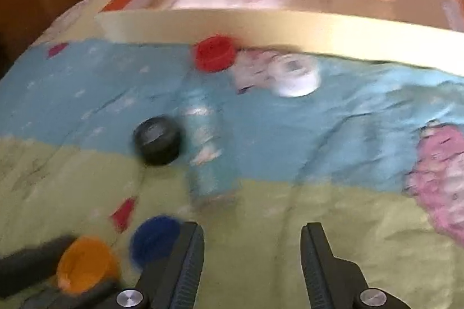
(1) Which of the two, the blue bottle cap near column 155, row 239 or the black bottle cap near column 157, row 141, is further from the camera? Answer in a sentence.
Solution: Comparing the blue bottle cap near column 155, row 239 with the black bottle cap near column 157, row 141, the object at greater depth is the black bottle cap.
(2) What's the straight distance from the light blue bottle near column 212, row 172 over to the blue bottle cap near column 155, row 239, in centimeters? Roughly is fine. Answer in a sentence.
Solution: From the light blue bottle near column 212, row 172 to the blue bottle cap near column 155, row 239 it is 4 centimeters.
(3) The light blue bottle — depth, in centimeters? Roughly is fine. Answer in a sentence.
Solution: In this image, the depth of the light blue bottle is roughly 17 centimeters.
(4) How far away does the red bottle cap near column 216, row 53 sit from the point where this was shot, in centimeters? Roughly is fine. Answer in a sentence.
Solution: The distance between the lens and the red bottle cap near column 216, row 53 is 24 centimeters.
